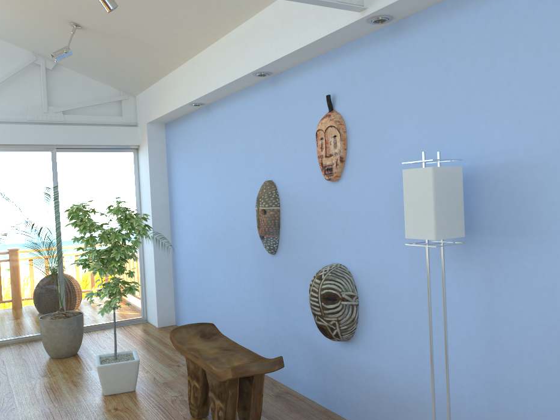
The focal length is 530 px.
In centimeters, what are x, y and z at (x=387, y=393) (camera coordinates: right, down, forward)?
(58, 99, 286)

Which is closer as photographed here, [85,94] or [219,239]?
[219,239]

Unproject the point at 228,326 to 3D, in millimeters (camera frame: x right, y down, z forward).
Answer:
(-451, 1016, 4614)

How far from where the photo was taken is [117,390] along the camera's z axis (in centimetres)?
378

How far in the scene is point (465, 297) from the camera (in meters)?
2.38

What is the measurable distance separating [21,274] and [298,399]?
3.37 meters

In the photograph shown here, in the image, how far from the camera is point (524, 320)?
6.99 ft

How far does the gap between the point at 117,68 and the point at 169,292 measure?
7.85 ft

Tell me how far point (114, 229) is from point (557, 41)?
2941mm

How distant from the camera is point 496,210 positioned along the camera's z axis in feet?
7.27

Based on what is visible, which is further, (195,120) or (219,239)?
(195,120)

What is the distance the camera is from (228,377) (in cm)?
276

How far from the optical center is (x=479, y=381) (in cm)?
234

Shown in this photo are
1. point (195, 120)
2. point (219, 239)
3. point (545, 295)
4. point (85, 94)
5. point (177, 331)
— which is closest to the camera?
point (545, 295)

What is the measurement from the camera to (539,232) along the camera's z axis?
80.9 inches

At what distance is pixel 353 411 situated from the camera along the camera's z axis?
313cm

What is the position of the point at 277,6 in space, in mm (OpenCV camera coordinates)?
(-13, -1238, 3232)

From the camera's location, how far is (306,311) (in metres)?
3.52

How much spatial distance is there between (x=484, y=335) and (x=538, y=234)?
0.52 m

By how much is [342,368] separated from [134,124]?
3.87 meters

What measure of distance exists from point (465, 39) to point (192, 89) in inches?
106

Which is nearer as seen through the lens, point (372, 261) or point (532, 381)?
point (532, 381)

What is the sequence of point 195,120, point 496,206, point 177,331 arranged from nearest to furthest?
point 496,206 → point 177,331 → point 195,120
